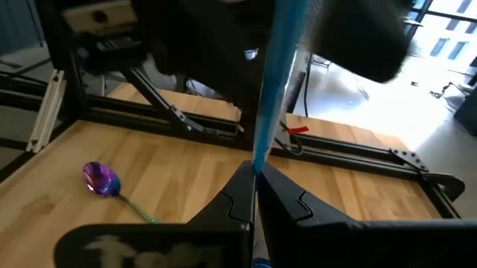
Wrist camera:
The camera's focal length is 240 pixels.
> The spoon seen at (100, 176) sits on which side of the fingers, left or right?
Left!
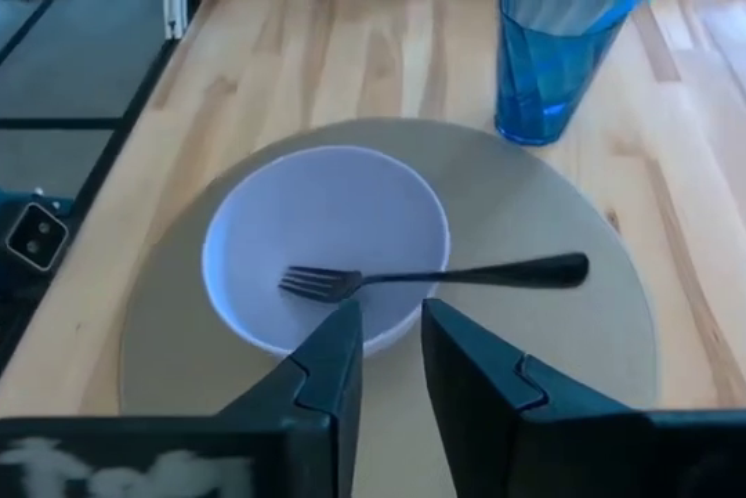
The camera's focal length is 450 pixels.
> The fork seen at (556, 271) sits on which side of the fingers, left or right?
Right!
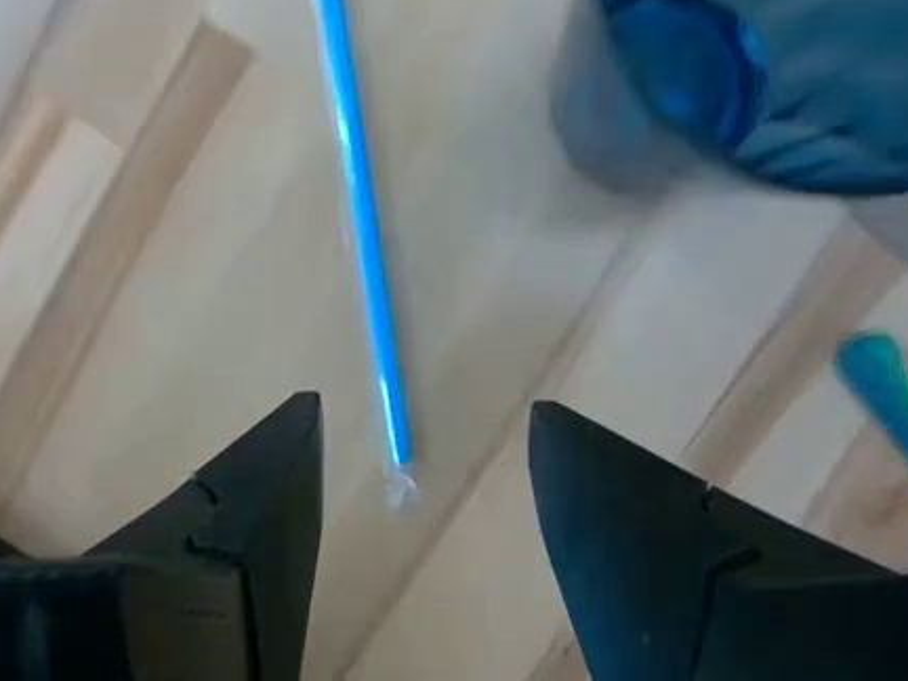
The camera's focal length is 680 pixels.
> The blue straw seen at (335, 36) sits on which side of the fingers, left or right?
Left!
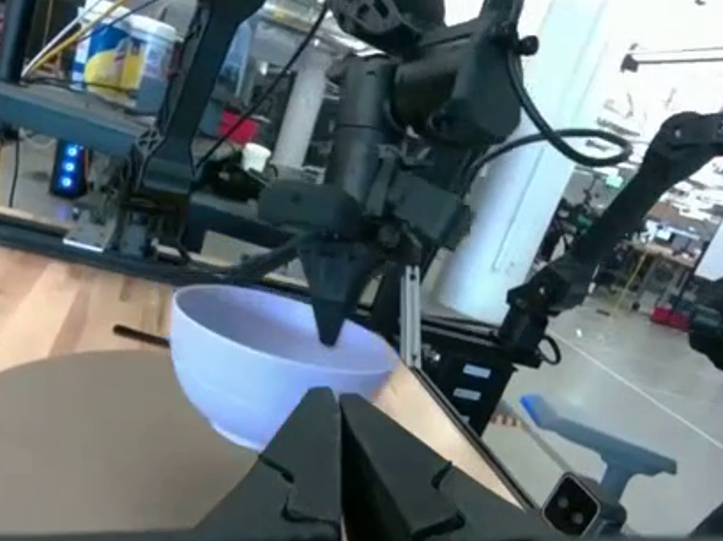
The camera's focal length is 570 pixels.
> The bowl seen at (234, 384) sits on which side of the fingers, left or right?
Left!
